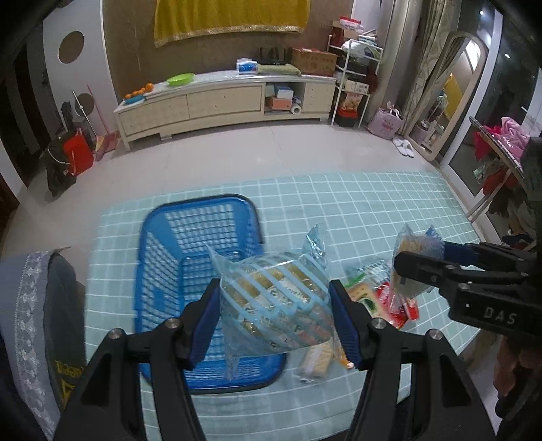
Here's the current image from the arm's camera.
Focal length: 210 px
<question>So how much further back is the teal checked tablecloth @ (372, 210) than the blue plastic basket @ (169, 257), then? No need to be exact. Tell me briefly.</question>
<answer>Just about 15 cm.</answer>
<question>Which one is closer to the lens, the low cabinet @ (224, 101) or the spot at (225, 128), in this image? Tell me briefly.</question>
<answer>The nearer one is the low cabinet @ (224, 101).</answer>
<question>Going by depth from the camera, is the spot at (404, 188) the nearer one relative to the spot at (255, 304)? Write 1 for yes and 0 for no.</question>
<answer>0</answer>
